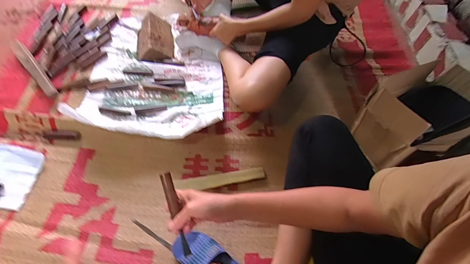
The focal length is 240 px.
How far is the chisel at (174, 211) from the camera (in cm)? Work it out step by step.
Endpoints: (165, 172), (188, 255)
Real size: about 17.1 cm
Apparent size = sqrt((188 - 165)^2 + (255 - 172)^2) = 86 px
Depth = focal length * real size / apparent size = 240 * 17.1 / 86 = 47.7 cm
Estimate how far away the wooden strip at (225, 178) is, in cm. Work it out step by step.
Endpoints: (174, 187), (265, 173)
Real size: about 26.4 cm
Apparent size = sqrt((265 - 174)^2 + (187 - 173)^2) = 92 px
Depth = focal length * real size / apparent size = 240 * 26.4 / 92 = 68.9 cm
